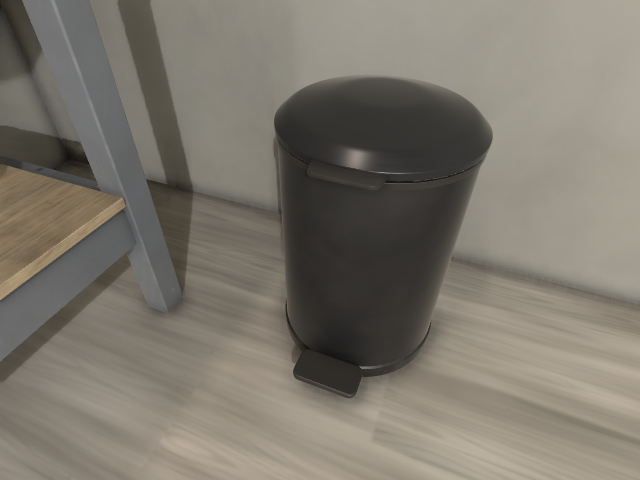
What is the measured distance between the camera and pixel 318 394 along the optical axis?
0.570m

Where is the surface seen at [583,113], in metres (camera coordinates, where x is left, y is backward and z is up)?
(-0.382, -0.563, 0.184)

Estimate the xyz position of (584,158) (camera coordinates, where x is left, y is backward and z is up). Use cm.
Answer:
(-40.8, -59.8, 12.6)

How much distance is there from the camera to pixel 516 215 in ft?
2.282

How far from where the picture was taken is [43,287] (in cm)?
44.9

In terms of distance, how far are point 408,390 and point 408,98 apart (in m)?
0.410

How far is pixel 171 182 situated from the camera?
3.220ft

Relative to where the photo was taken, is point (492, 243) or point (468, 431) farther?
point (492, 243)

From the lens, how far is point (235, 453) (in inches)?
19.92

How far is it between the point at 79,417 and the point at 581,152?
0.829m

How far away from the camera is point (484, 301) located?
71.2cm

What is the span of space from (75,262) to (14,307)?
0.263 ft

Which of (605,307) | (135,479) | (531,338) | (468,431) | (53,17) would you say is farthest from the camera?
(605,307)

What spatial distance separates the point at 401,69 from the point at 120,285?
0.626 meters

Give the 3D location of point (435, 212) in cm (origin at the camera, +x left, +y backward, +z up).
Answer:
(-12.1, -40.5, 2.9)

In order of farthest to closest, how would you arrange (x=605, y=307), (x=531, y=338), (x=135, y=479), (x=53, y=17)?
1. (x=605, y=307)
2. (x=531, y=338)
3. (x=135, y=479)
4. (x=53, y=17)

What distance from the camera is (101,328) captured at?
65.1 cm

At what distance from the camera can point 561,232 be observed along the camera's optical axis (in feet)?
2.243

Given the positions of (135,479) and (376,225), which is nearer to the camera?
(376,225)

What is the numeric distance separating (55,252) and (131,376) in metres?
0.240

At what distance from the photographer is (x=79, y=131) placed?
0.471 metres

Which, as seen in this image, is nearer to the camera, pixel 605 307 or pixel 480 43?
pixel 480 43

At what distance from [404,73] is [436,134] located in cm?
29.1
